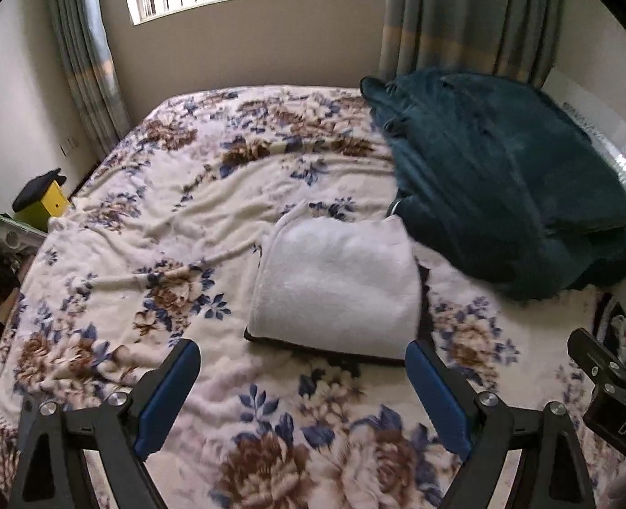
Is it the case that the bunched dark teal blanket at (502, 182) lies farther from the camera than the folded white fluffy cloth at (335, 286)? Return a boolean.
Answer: true
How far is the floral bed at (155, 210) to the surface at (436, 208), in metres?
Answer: around 0.650 m
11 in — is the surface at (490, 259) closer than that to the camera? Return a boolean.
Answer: false
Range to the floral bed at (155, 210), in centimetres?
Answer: around 58.2 cm
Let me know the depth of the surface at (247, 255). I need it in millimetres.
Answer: around 513 mm
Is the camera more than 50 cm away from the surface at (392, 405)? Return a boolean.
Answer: false
